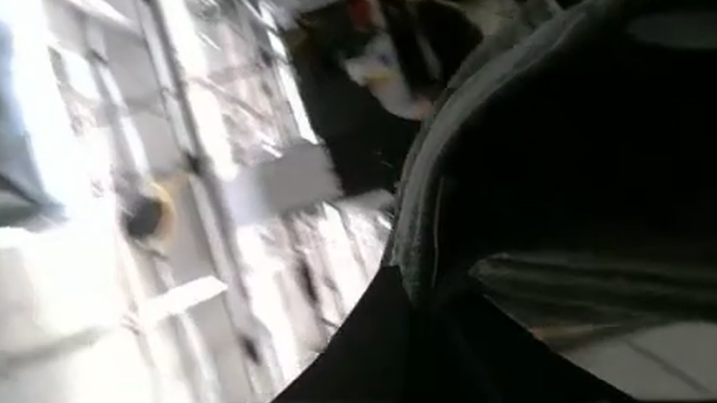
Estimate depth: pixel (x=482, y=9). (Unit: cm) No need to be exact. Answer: 282 cm
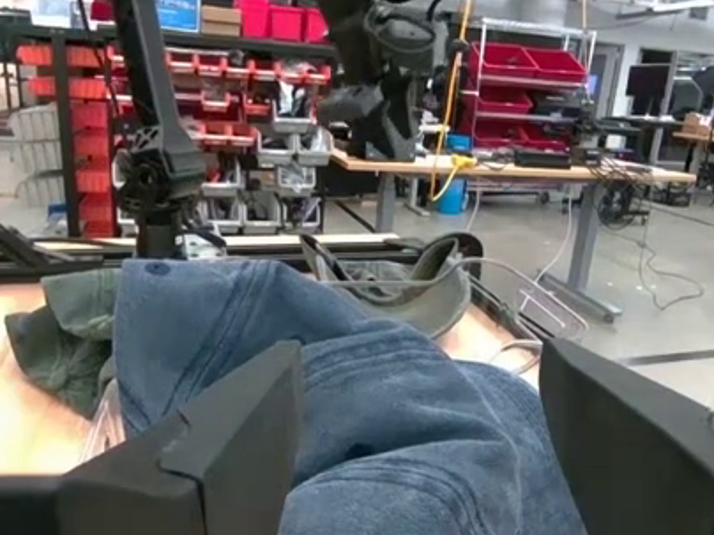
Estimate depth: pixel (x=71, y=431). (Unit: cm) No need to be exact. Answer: 41 cm
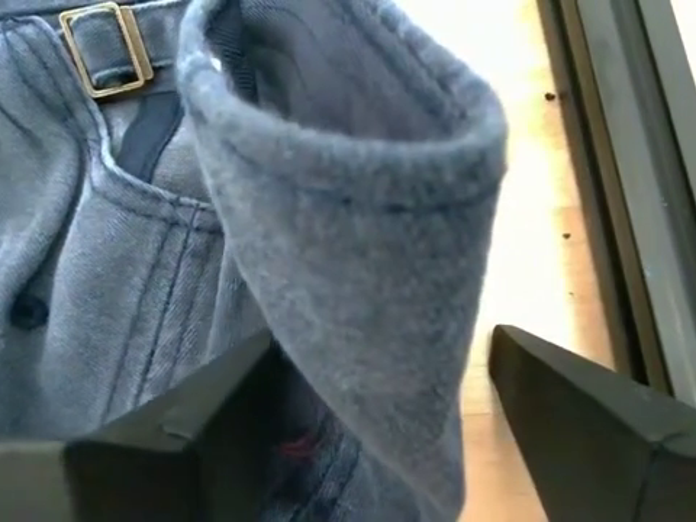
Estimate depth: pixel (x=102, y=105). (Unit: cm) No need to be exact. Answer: 14 cm
